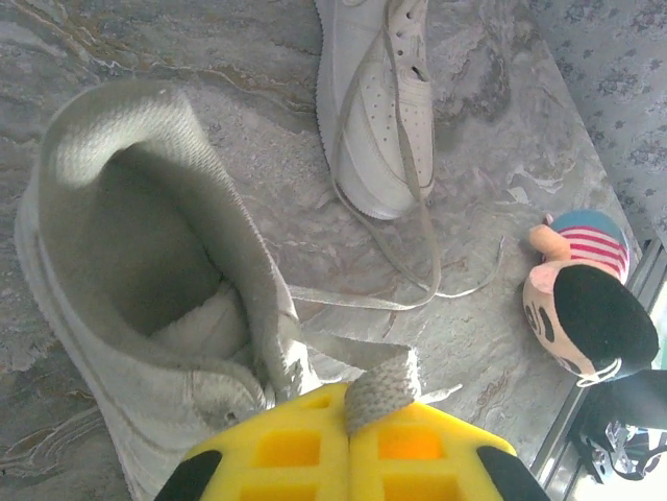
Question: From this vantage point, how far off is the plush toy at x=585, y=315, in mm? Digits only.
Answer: 339

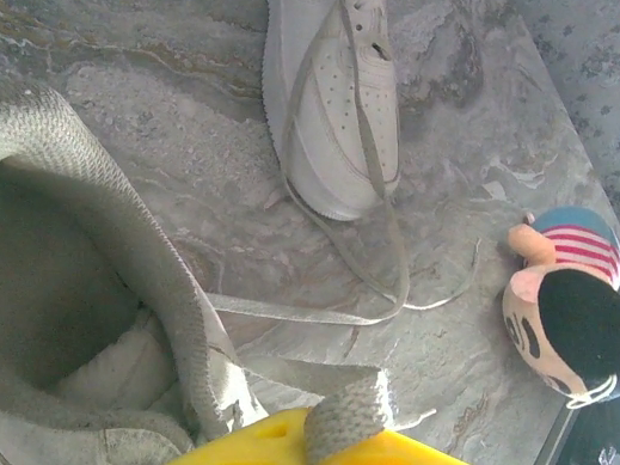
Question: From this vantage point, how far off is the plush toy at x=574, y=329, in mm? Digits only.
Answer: 339

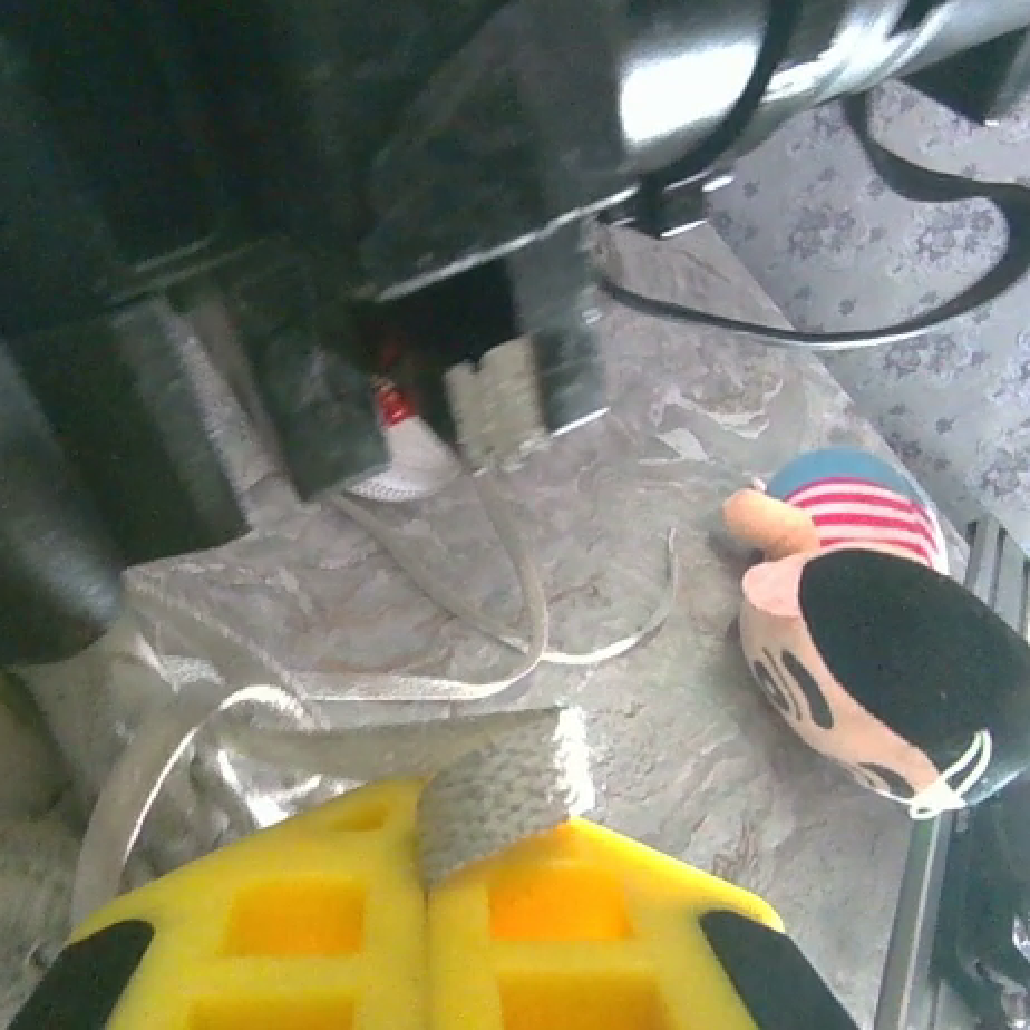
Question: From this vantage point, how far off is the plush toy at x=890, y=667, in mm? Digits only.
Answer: 320

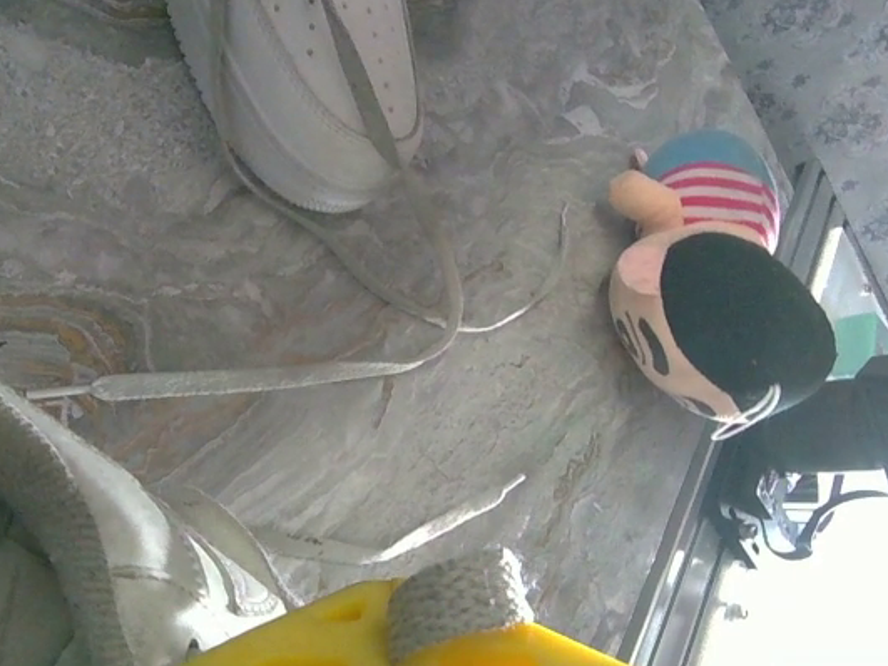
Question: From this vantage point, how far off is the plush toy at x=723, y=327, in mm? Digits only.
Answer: 317

